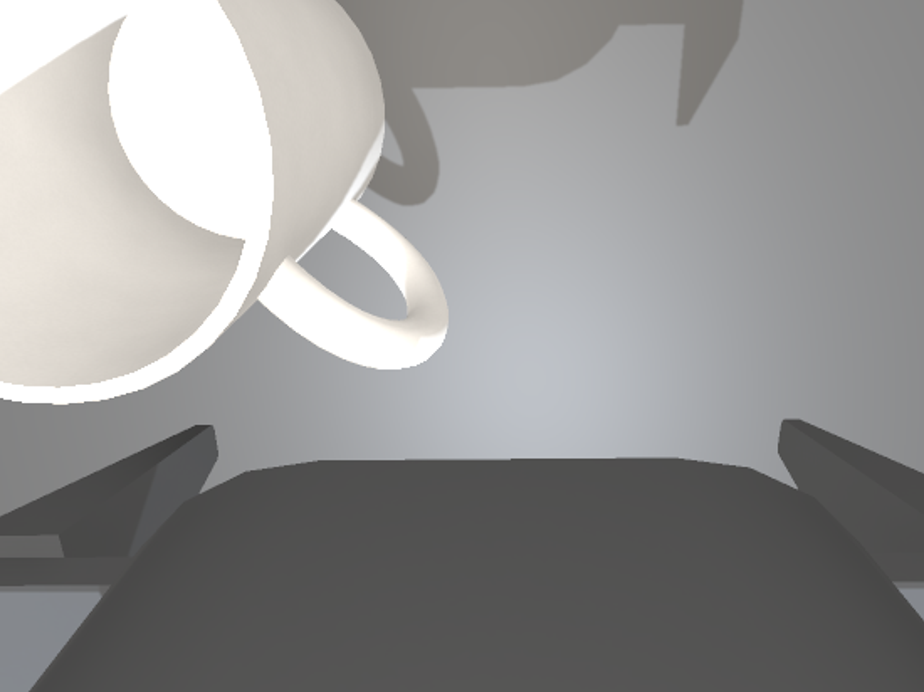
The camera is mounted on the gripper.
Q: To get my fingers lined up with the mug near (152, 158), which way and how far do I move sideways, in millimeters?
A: left: 101
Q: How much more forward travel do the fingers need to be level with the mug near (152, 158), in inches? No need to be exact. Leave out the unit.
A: 3
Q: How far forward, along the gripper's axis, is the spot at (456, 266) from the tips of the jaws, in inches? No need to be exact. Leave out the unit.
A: 4
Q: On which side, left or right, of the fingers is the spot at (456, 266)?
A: left
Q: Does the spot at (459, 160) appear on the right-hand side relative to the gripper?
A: no
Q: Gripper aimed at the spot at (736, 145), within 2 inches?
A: no
